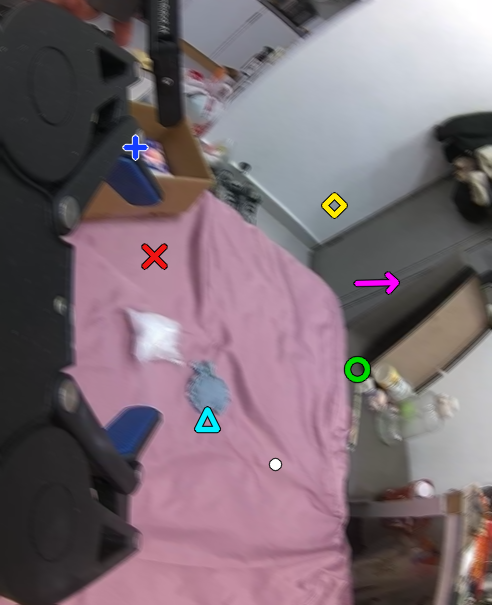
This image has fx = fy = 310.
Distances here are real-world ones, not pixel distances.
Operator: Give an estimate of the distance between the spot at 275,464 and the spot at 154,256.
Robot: 34.1 centimetres
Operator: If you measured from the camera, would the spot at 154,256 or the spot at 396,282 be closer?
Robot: the spot at 154,256
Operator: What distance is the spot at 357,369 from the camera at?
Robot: 78.4 centimetres
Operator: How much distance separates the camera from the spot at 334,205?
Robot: 158.4 centimetres
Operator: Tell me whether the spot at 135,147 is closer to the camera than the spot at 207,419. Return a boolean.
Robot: true
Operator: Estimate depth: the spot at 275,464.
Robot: 40.2 centimetres
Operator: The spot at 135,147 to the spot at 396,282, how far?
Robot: 137.8 centimetres
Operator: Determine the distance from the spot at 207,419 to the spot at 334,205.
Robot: 148.3 centimetres
